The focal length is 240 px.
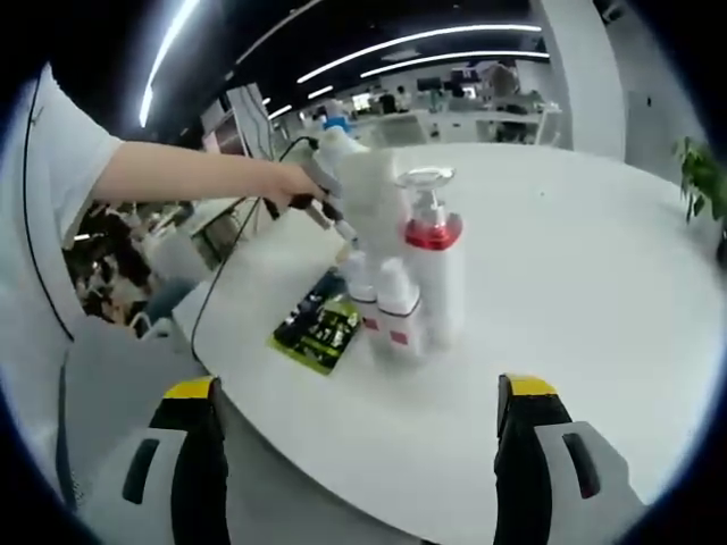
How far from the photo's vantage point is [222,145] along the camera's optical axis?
2.033 feet

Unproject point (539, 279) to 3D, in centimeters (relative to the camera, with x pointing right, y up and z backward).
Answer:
(23.0, -0.7, -24.7)

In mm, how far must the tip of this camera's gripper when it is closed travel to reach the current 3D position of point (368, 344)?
136

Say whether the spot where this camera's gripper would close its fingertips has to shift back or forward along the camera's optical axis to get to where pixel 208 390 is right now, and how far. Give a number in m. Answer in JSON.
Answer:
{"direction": "back", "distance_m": 0.048}

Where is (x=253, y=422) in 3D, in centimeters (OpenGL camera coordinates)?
(-11.7, -16.5, -21.1)

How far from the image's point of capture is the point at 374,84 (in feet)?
11.62

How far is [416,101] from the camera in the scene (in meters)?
3.44

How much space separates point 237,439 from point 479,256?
395 millimetres

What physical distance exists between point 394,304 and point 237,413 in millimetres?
228

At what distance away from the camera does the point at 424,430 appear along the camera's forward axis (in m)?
0.17

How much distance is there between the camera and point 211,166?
244 millimetres

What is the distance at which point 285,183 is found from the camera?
303 mm

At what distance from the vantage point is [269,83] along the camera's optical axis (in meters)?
3.27

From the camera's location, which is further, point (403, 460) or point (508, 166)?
point (508, 166)

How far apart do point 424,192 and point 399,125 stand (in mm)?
2049

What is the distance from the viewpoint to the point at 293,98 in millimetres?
3766

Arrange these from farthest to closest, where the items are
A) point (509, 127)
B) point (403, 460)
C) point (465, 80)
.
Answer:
point (465, 80), point (509, 127), point (403, 460)

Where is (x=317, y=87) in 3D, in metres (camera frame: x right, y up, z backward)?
(-0.837, 3.685, -3.663)

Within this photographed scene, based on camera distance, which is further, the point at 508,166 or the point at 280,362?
the point at 508,166

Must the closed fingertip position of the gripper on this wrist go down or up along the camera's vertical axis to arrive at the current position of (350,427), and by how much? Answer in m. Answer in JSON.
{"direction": "down", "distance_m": 0.086}

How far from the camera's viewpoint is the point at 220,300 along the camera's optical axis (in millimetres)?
436

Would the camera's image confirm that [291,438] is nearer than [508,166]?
Yes

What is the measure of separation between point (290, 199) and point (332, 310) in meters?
0.17

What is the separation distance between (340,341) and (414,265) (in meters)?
0.14

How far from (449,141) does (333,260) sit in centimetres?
221.2

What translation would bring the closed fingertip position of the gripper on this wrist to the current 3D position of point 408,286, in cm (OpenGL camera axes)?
(2.4, 4.6, -4.4)

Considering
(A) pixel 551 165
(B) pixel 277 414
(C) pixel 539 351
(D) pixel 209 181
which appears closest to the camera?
(C) pixel 539 351
